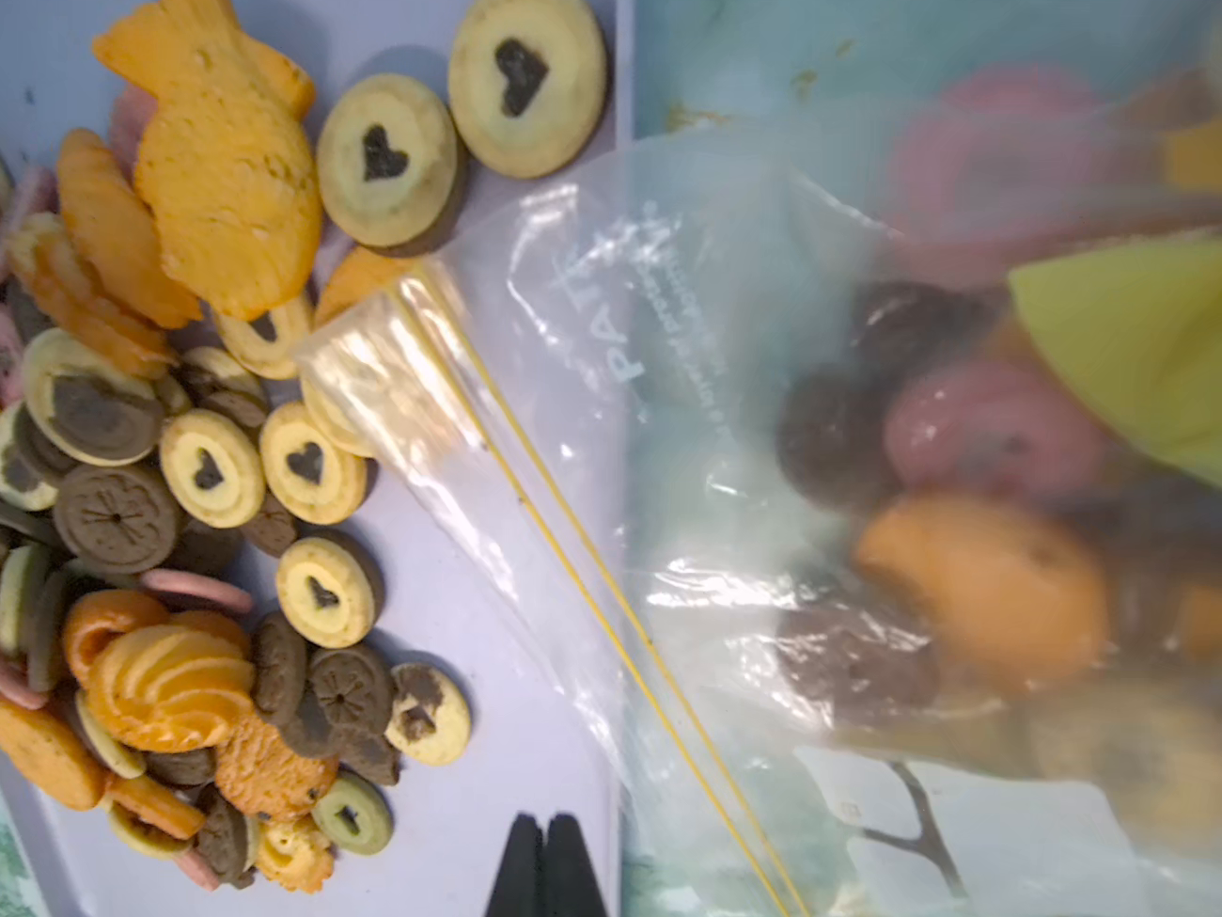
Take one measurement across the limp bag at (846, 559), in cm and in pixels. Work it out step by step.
True span ≈ 17.0 cm
Opposite edges: (846, 101), (846, 914)
Span in pixels = 914 - 101 = 813 px
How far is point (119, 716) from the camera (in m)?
0.16
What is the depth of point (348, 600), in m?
0.16
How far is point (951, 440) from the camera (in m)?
0.10
